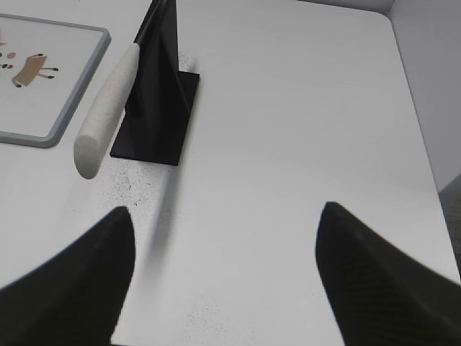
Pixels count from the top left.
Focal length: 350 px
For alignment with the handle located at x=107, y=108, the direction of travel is left.
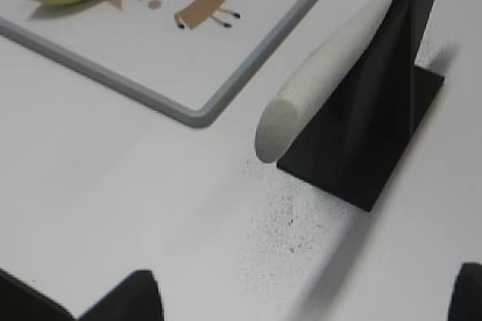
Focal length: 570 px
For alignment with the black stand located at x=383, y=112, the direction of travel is right.
